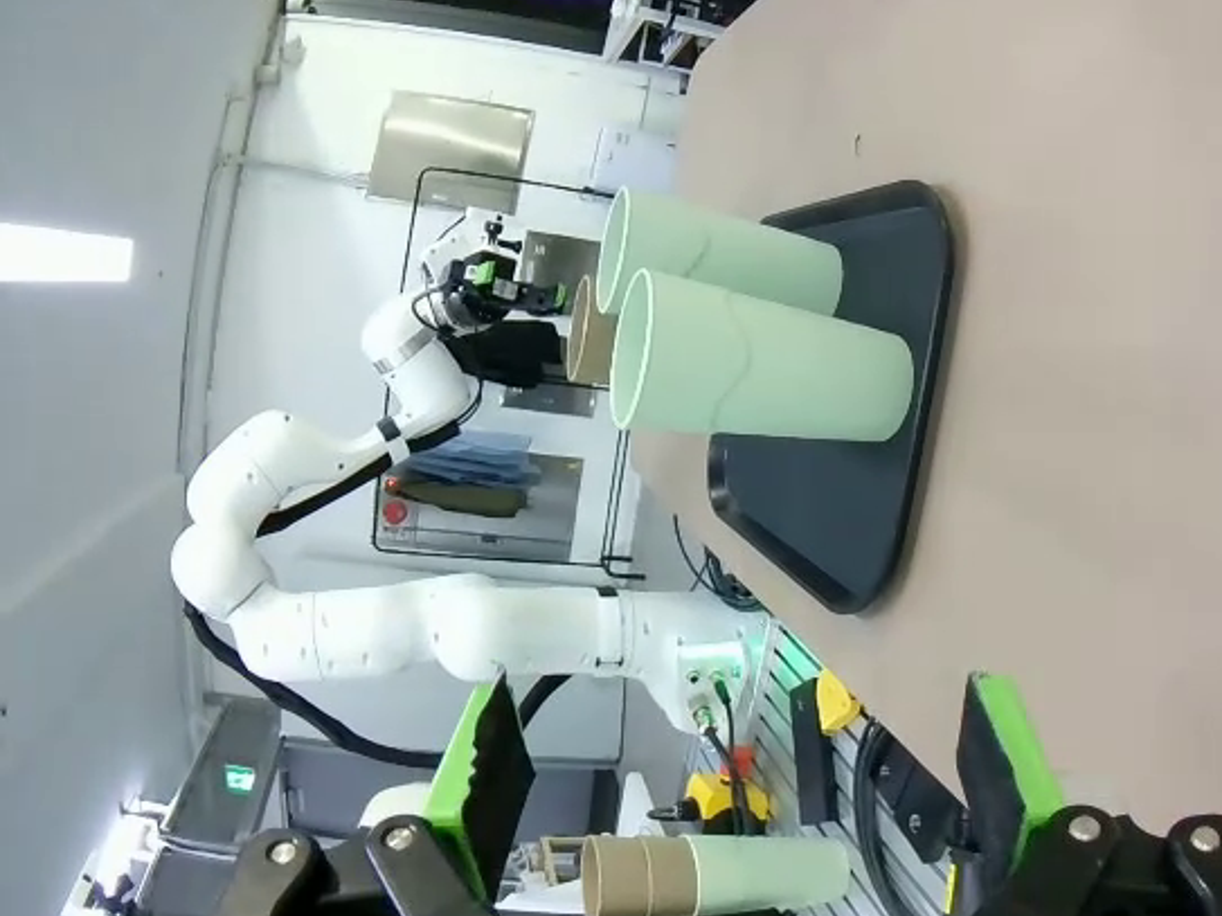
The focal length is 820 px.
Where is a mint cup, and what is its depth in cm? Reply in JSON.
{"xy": [658, 235], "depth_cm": 49.2}
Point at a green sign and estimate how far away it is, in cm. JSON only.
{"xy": [237, 775], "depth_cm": 373.0}
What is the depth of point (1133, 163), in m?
0.300
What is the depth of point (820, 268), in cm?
54.3
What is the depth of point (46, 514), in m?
2.252
